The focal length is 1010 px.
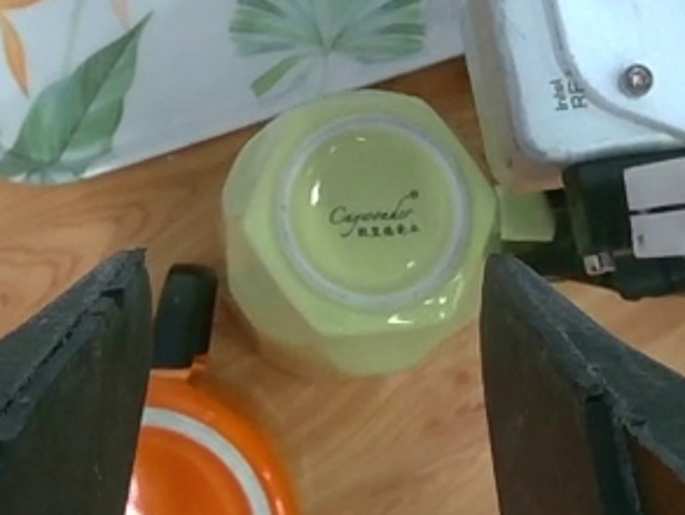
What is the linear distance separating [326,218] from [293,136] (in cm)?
2.2

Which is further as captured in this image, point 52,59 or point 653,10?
point 52,59

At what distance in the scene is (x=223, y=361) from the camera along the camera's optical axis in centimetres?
35.1

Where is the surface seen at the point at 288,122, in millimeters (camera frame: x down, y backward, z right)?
(-34, -251, -14)

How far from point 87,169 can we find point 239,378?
0.286ft

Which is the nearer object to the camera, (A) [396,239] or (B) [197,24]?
(A) [396,239]

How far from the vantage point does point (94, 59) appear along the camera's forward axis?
0.35 meters

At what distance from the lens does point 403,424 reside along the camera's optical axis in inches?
13.93

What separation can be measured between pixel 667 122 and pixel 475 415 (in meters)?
0.20

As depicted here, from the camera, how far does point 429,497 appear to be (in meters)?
0.35

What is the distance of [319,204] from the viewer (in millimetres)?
247

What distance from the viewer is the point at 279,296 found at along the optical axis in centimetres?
24.7

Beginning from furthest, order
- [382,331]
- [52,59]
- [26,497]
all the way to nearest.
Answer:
[52,59] → [382,331] → [26,497]

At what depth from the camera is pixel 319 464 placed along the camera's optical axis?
0.35m

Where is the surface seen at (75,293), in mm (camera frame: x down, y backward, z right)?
(4, -122, -32)

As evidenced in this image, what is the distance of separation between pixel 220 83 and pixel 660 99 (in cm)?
21.3

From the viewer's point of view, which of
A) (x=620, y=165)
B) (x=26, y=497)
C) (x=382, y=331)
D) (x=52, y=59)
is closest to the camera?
(x=26, y=497)

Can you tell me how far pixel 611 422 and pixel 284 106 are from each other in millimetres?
281

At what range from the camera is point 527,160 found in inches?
6.96

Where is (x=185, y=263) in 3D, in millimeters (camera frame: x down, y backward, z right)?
(1, -354, -55)

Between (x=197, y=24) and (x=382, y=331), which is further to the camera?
(x=197, y=24)

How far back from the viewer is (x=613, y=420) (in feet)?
0.29

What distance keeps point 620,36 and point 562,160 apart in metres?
0.02
